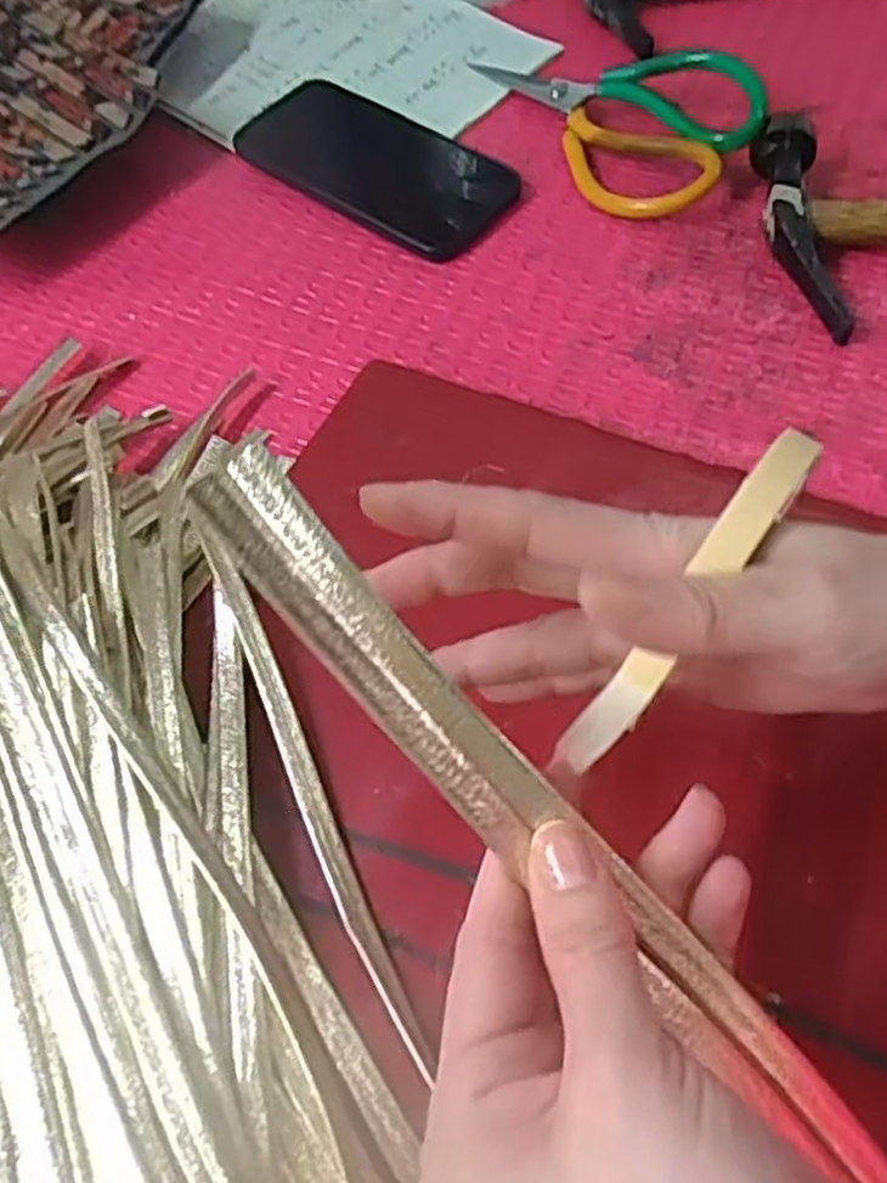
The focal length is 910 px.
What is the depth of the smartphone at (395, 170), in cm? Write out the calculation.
Edge pixels: (263, 111), (495, 227)
Actual span across the line of sight: about 14.5 cm
Span in the image = sqrt((495 - 263)^2 + (227 - 111)^2) = 259 px
Depth = focal length * actual span / span in the image = 910 * 14.5 / 259 = 50.9 cm
